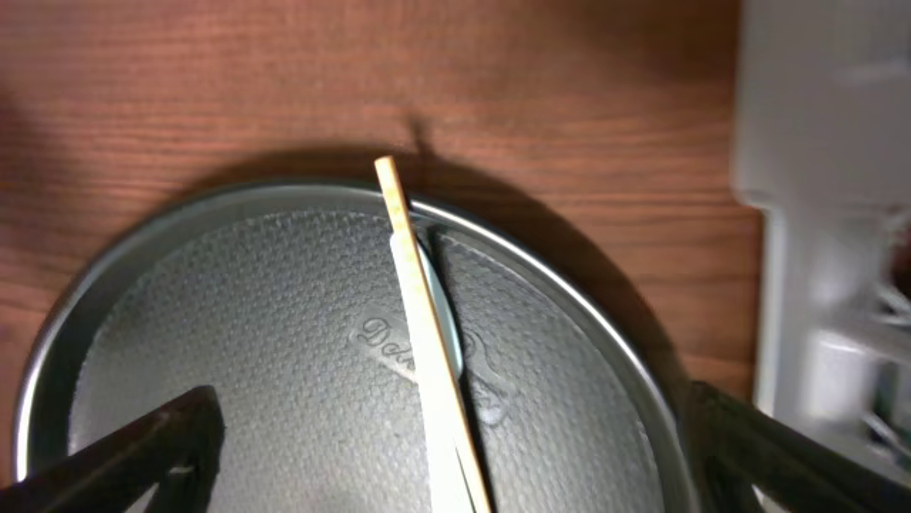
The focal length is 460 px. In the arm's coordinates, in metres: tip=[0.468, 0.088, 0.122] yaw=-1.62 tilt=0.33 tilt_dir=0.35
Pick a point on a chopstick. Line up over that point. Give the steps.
Chopstick: pixel (434, 376)
Going straight down, the gripper lands at: (487, 296)
Gap right in the picture ≈ -0.023 m
Gap up in the picture ≈ -0.036 m
Picture right, in the arm's axes = (cos(yaw), sin(yaw)) = (cos(-1.62), sin(-1.62)) = (-0.049, -0.999)
Picture up, in the arm's axes = (-sin(yaw), cos(yaw)) = (0.999, -0.049)
Move = gap right * picture right + gap up * picture up = -0.023 * (-0.049, -0.999) + (-0.036) * (0.999, -0.049) = (-0.035, 0.025) m
Target = tip + move = (0.468, 0.088) + (-0.035, 0.025) = (0.433, 0.113) m
Distance to move = sqrt((-0.035)^2 + 0.025^2) = 0.043 m
Lined up to begin with (within 0.02 m)? 0.043 >= 0.02, so no
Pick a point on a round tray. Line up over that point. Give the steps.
Round tray: pixel (238, 299)
Going straight down, the gripper lands at: (487, 296)
Gap right in the picture ≈ -0.127 m
Gap up in the picture ≈ -0.007 m
Picture right, in the arm's axes = (cos(yaw), sin(yaw)) = (cos(-1.62), sin(-1.62)) = (-0.049, -0.999)
Picture up, in the arm's axes = (-sin(yaw), cos(yaw)) = (0.999, -0.049)
Move = gap right * picture right + gap up * picture up = -0.127 * (-0.049, -0.999) + (-0.007) * (0.999, -0.049) = (-0.001, 0.127) m
Target = tip + move = (0.468, 0.088) + (-0.001, 0.127) = (0.467, 0.215) m
Distance to move = sqrt((-0.001)^2 + 0.127^2) = 0.127 m
Lined up to begin with (within 0.02 m)? 0.127 >= 0.02, so no
